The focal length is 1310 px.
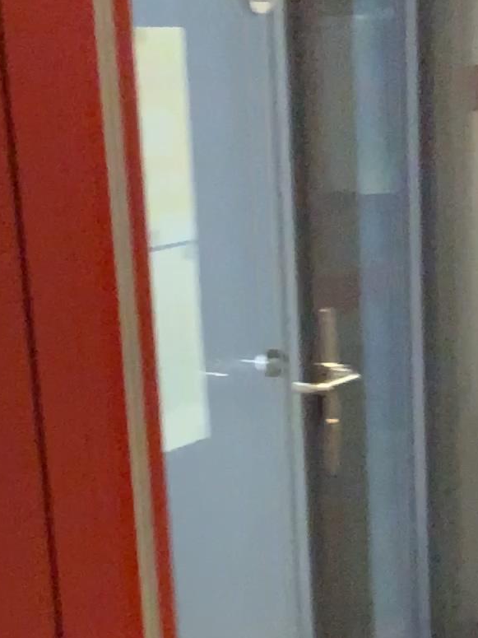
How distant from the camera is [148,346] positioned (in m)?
0.87

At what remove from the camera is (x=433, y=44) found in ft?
8.38

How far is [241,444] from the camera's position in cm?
144

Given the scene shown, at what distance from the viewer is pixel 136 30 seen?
1217mm

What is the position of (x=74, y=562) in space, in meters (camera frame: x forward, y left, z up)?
(0.86, 0.11, -0.16)

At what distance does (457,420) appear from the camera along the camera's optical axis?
2.74m

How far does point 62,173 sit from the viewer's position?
81 cm

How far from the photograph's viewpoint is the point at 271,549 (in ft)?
5.09

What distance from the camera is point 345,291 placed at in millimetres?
2224

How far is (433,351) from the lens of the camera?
2668mm
